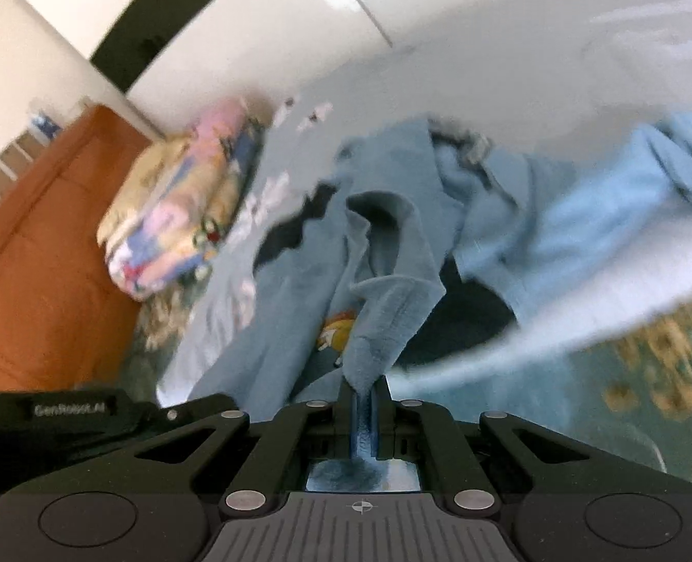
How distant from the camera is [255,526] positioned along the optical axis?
0.162ft

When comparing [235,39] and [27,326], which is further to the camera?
[235,39]

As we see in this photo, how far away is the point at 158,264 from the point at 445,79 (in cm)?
80.9

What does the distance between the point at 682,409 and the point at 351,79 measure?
101.3 cm

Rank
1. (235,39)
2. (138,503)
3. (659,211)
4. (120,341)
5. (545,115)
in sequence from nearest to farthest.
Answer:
1. (138,503)
2. (659,211)
3. (545,115)
4. (120,341)
5. (235,39)

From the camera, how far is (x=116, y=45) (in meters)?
1.243

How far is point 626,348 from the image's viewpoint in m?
0.268

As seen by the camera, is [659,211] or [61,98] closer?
[659,211]

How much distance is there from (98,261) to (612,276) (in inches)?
47.86

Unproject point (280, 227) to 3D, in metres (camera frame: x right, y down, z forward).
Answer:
(-0.106, -0.085, 0.615)

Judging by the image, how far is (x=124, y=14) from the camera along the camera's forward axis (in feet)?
3.724

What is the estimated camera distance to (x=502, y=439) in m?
0.074

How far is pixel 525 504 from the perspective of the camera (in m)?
0.051

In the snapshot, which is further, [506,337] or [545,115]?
[545,115]

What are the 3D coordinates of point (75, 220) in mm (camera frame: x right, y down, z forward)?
(-845, -199, 988)

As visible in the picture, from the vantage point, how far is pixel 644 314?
258mm

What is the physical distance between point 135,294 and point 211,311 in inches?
21.53

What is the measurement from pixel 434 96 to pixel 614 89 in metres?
0.329

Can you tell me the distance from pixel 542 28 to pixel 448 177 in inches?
18.89

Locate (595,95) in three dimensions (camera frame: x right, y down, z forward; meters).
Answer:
(0.325, -0.251, 0.390)

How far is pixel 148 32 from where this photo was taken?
1.219m

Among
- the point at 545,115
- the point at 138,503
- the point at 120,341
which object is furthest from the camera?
the point at 120,341

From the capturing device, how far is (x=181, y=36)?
4.038ft
